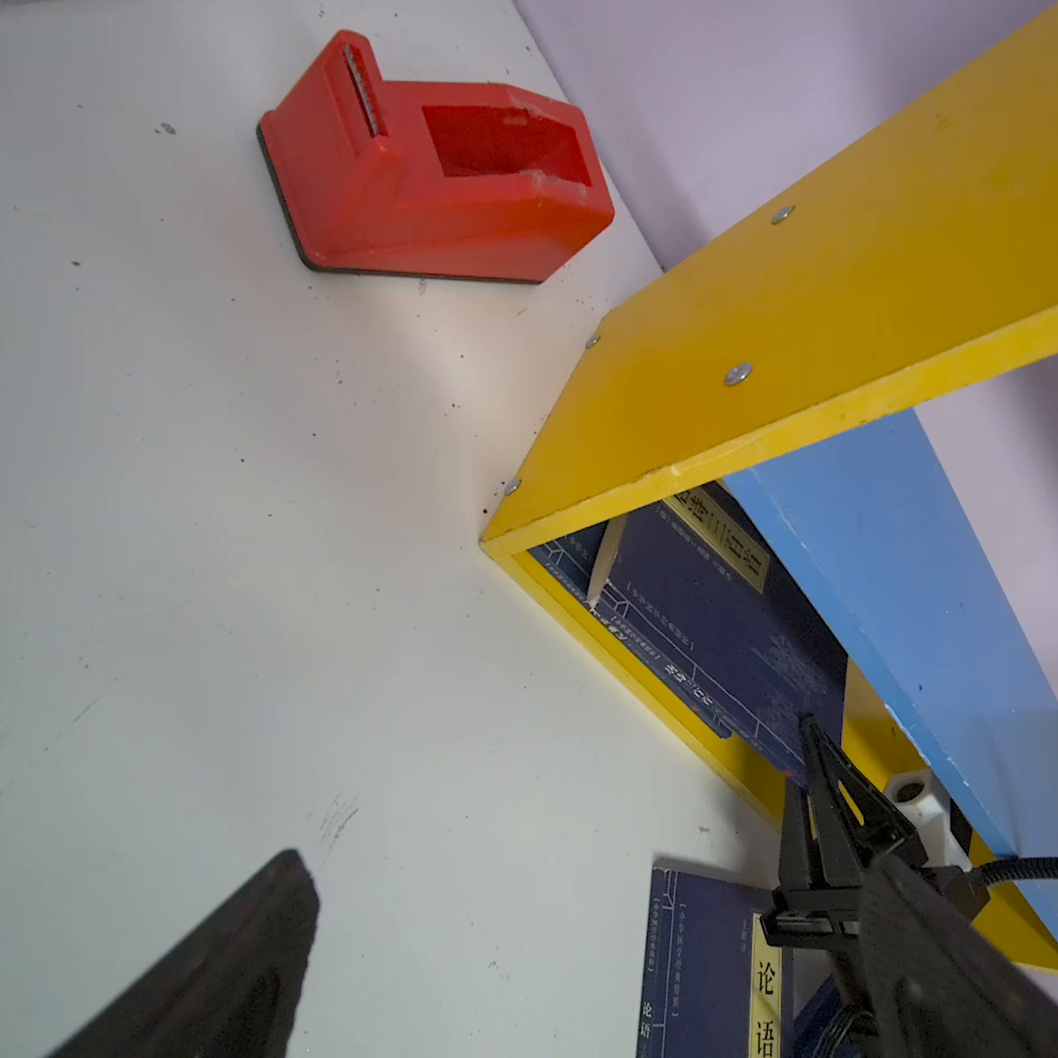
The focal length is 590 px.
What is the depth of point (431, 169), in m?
0.248
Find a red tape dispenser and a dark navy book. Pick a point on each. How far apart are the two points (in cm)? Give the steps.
Red tape dispenser: pixel (427, 178), depth ≈ 24.7 cm
Dark navy book: pixel (714, 979), depth ≈ 34.1 cm
Gap in the image plane ≈ 40.3 cm
Depth gap = 34.1 - 24.7 = 9.4 cm
Straight-line distance = √(gap in the image plane² + depth gap²) = √(40.3² + 9.4²) = 41.4 cm
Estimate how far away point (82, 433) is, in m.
0.196
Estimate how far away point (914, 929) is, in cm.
7.8
